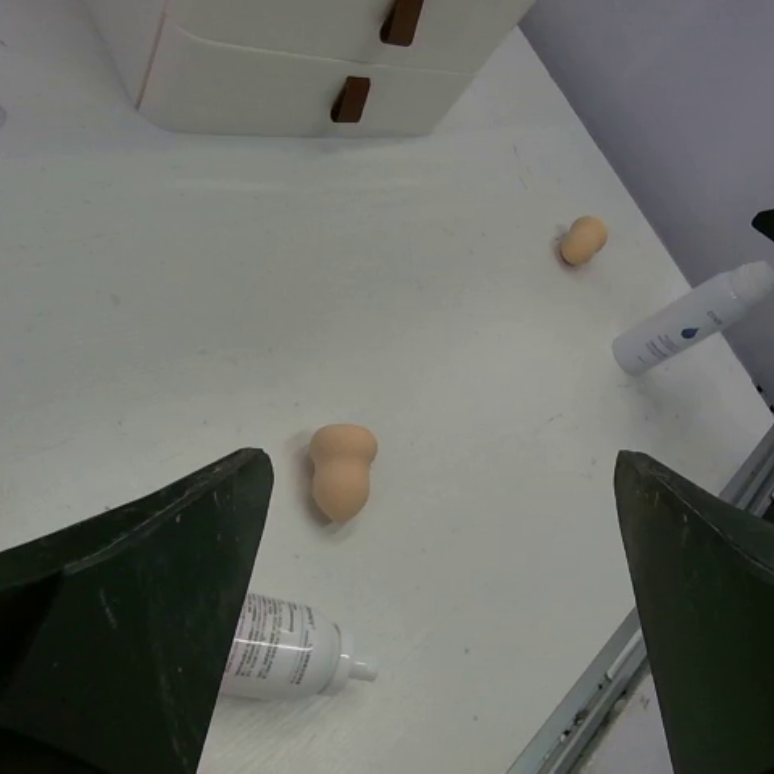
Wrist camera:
Which way in the image should the white tube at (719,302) be dragged so it ends up nearer the brown handle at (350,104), right or left? left
Which would be the incorrect pick if the instruction was 'take the one on the right in this view', the brown handle or the white tube? the brown handle
In a Cartesian frame with y pointing up over the image, would subtracting the y of the white tube from the y of the brown handle give a positive or negative number? positive
